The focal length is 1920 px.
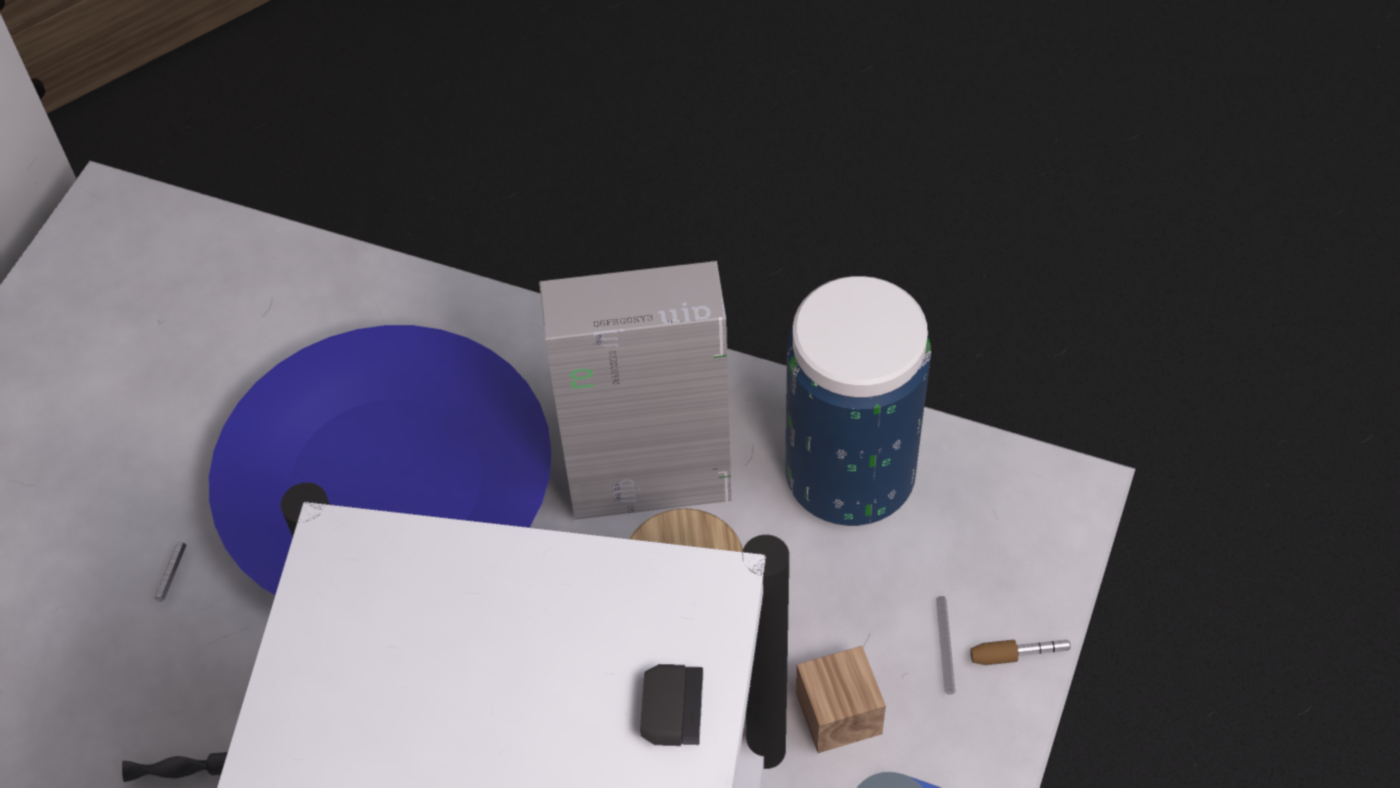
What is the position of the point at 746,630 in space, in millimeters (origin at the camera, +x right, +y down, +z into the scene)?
(20, 103, 835)

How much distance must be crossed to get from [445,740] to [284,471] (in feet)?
1.206

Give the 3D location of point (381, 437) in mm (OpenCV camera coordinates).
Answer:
(-190, 26, 1149)

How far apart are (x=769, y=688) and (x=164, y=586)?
1.223 ft

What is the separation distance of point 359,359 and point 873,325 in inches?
13.34

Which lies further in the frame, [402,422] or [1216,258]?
[1216,258]

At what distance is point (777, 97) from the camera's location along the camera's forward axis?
7.200 ft

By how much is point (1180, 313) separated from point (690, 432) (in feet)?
3.563

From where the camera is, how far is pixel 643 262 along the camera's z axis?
2.068 metres

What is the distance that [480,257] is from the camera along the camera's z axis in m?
2.078

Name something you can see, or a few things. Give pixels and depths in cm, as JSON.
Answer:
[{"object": "box", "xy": [640, 387], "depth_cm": 101.3}]

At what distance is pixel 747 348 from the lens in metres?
2.001

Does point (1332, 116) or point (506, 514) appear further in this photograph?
point (1332, 116)

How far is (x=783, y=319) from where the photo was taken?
202.0 cm

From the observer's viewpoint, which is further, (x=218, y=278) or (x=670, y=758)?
(x=218, y=278)

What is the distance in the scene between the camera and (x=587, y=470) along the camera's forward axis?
1.074 meters

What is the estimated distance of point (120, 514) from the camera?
3.704 feet

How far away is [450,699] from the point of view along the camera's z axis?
0.821 m
